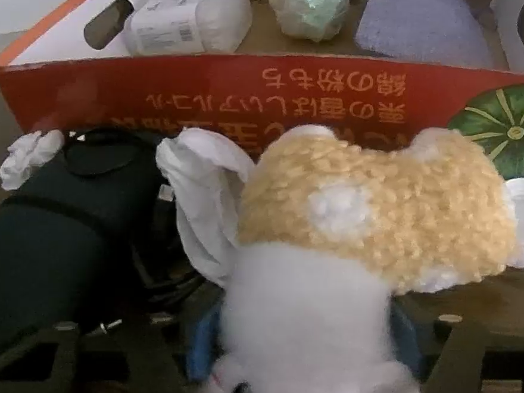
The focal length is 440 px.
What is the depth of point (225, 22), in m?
0.300
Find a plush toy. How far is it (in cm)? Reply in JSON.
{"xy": [365, 217], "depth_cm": 12.2}
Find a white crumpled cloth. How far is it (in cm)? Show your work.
Pixel: (205, 193)
Endpoints: (186, 254), (210, 131)
Size in pixels = √((210 - 186)² + (254 - 131)²) = 125 px
Real size ≈ 5.1 cm
Depth = focal length · real size / size in pixels = 440 · 5.1 / 125 = 18.0 cm
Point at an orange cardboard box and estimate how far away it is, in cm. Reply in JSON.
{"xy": [246, 103], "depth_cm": 19.5}
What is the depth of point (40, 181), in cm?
18.7
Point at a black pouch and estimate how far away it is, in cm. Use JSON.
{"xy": [38, 240], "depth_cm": 15.5}
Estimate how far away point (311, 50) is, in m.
0.310
